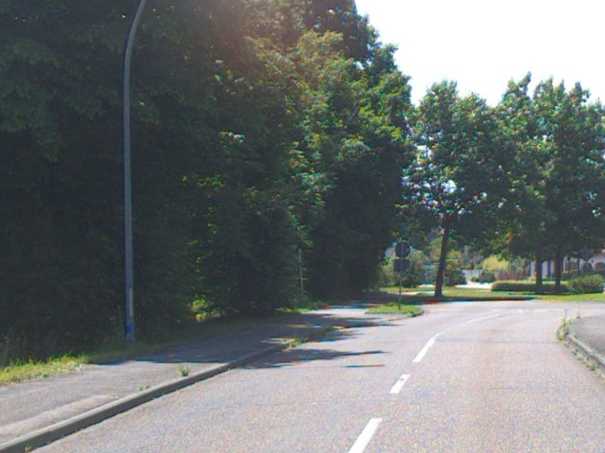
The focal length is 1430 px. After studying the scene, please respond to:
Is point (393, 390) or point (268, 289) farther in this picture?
point (268, 289)

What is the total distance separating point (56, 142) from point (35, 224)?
2908 mm

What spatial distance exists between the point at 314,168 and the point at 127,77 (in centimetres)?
3479

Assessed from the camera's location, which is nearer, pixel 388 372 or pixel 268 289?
pixel 388 372

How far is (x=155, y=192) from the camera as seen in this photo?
3498 cm

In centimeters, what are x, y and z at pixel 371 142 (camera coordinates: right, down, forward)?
(320, -376, 6712)

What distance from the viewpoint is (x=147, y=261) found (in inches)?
1283

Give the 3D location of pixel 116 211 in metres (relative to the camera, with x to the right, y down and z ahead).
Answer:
(-4.11, -0.31, 32.98)

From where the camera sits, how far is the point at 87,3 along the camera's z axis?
3291 cm

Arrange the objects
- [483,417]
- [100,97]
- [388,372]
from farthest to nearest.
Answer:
[100,97]
[388,372]
[483,417]

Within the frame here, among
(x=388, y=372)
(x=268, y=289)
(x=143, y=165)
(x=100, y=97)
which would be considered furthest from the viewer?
(x=268, y=289)

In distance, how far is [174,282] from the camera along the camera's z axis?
124 feet

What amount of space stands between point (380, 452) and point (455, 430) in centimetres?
172

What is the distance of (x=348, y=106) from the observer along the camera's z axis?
220ft

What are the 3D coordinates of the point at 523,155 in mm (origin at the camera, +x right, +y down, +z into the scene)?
(11410, -3566, 73579)

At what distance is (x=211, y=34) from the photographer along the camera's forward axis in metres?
29.7

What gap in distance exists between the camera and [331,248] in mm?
63729

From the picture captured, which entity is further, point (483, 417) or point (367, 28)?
point (367, 28)

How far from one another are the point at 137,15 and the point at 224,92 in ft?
29.5

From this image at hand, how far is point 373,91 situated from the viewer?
239ft

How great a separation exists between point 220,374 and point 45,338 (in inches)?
374

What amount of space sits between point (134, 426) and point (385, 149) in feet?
172

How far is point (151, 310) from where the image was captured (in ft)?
107
